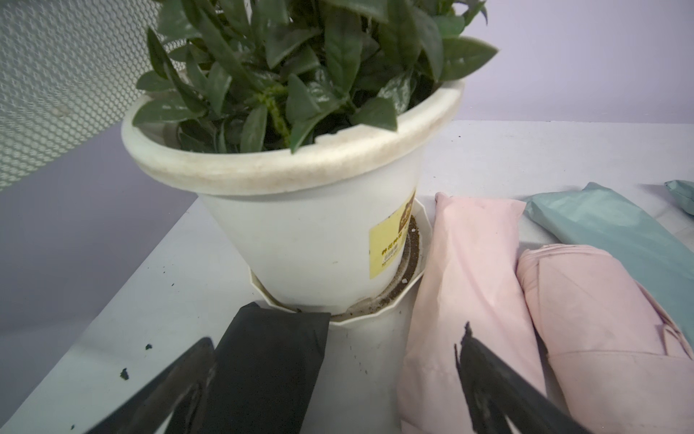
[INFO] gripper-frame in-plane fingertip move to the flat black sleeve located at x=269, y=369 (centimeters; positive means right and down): [-4.0, 4.4]
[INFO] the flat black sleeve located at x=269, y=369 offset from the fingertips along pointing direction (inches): 0.8
